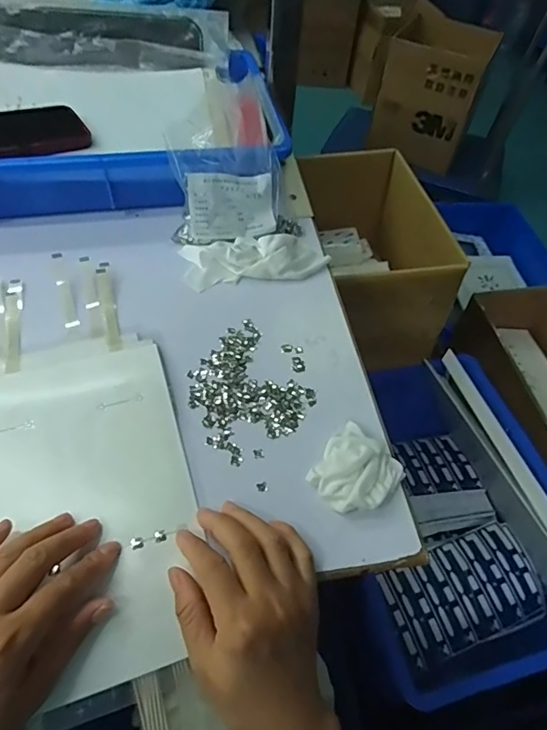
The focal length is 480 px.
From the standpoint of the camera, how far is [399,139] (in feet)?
5.580

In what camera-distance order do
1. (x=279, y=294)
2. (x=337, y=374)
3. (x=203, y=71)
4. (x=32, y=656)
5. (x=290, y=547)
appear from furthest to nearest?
1. (x=203, y=71)
2. (x=279, y=294)
3. (x=337, y=374)
4. (x=290, y=547)
5. (x=32, y=656)

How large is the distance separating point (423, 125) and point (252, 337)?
1.522m

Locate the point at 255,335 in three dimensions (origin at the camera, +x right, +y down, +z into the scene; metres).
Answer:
(-0.018, -0.029, 0.478)

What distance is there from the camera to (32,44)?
622 mm

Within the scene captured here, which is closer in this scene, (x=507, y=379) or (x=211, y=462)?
(x=211, y=462)

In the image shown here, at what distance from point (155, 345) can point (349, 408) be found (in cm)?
19.3

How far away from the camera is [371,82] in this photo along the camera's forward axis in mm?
2143

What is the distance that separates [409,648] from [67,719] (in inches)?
21.16

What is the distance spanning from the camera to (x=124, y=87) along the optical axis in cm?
67.3

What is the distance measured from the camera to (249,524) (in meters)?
0.344

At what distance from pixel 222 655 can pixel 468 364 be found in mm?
698

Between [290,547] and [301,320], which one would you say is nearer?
[290,547]

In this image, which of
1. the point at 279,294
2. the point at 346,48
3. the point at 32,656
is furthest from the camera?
the point at 346,48

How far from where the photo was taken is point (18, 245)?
1.721ft

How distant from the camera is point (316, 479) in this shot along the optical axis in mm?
382

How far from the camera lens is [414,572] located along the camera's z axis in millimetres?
731

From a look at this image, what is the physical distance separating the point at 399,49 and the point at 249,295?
1444 mm

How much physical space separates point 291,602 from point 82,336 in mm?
301

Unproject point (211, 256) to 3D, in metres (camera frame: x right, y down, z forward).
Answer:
(-0.068, -0.118, 0.523)

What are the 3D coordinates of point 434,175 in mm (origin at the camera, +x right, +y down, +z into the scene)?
(588, -693, 1749)

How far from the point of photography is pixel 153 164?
529mm

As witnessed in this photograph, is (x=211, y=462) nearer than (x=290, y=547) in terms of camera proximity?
No
